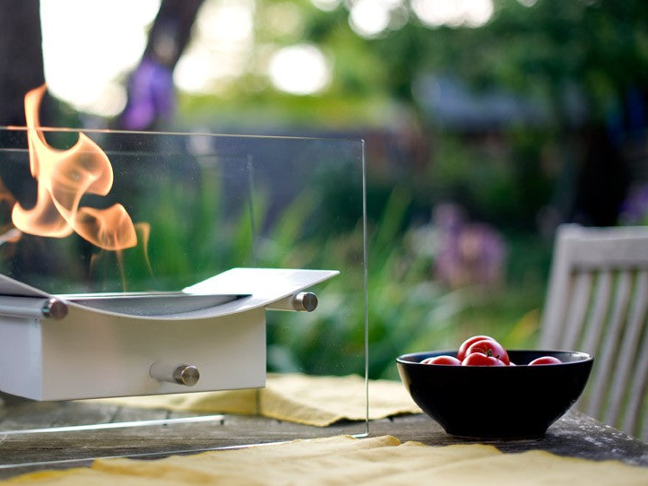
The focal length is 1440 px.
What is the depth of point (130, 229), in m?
1.233
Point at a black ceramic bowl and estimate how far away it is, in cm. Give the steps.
Position in the image: (496, 393)
Opposite edges: (410, 393), (581, 391)
Size in the image = √((581 - 410)² + (393 - 391)²) = 171 px
Real size ≈ 13.7 cm
Depth = focal length · real size / size in the image = 1440 · 13.7 / 171 = 115.4 cm
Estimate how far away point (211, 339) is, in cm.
117.9
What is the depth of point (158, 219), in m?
1.262
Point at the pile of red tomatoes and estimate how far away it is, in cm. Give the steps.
Position in the image: (484, 354)
Opposite edges: (423, 360), (559, 361)
Size in the image = √((559 - 423)² + (361 - 360)²) = 136 px
Real size ≈ 11.5 cm
Depth = focal length · real size / size in the image = 1440 · 11.5 / 136 = 121.8 cm
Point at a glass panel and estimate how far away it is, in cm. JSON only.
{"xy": [151, 270], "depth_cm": 124.9}
